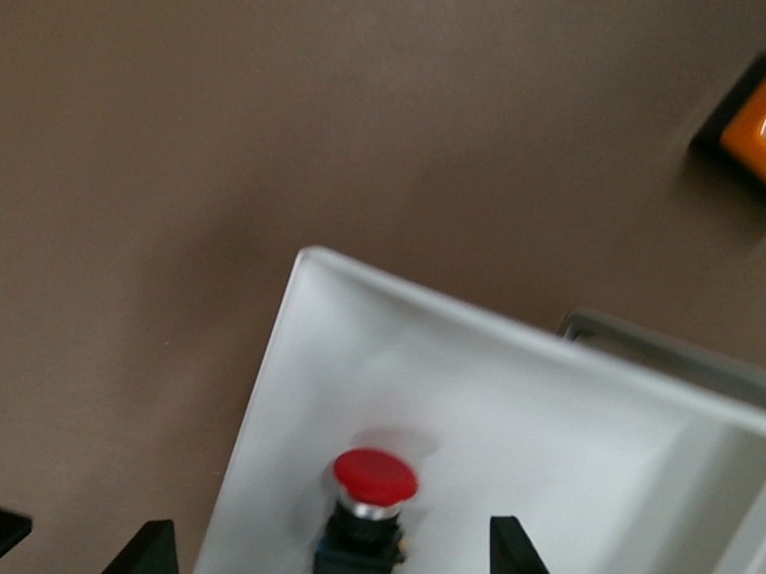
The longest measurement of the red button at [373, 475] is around 39mm.
